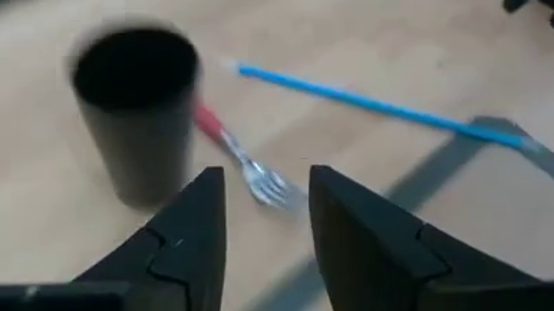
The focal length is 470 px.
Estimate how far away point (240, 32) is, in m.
0.480
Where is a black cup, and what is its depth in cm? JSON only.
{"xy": [135, 66], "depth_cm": 30.6}
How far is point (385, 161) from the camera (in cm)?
38.9
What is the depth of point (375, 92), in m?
0.436
